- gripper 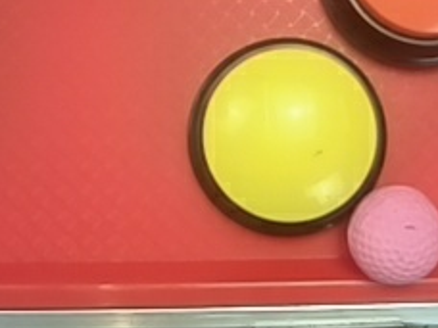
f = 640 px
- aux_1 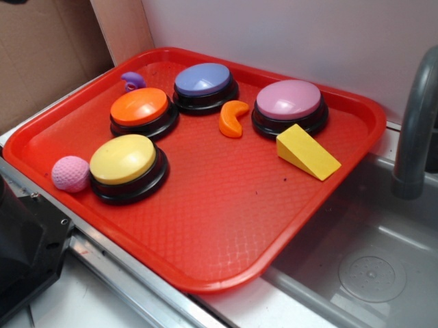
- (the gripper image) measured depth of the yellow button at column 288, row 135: 10.2 in
